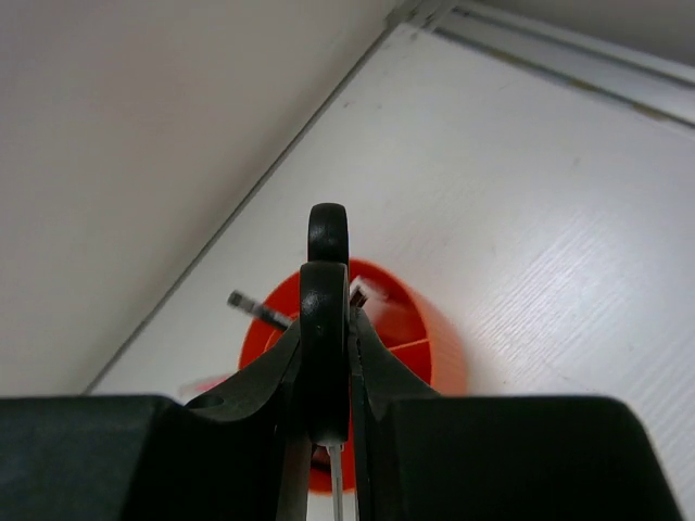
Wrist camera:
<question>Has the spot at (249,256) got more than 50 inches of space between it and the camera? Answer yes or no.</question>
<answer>no</answer>
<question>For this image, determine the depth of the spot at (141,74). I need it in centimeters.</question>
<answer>~39 centimeters</answer>
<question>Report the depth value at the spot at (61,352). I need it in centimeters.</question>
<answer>~52 centimeters</answer>
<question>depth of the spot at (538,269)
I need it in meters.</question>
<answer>~0.32 meters</answer>
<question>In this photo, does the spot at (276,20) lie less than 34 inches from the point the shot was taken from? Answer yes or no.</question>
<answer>yes</answer>
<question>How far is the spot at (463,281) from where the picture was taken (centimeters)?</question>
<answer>~35 centimeters</answer>
